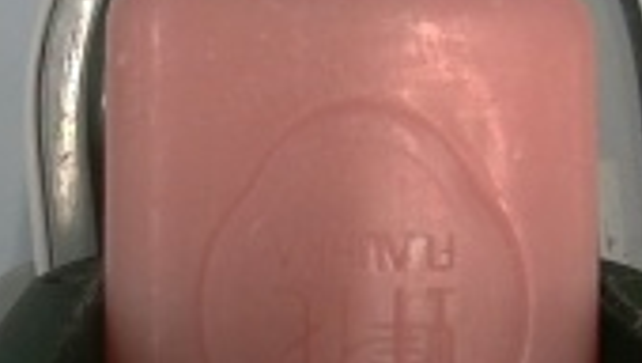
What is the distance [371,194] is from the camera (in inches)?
2.88

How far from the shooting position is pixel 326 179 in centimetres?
7.3

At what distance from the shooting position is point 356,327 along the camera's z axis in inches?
2.81

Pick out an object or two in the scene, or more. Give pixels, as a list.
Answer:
- white soap dish (62, 69)

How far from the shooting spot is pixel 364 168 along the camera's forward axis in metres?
0.074

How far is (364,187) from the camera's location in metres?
0.073

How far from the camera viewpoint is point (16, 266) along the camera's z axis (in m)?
0.159
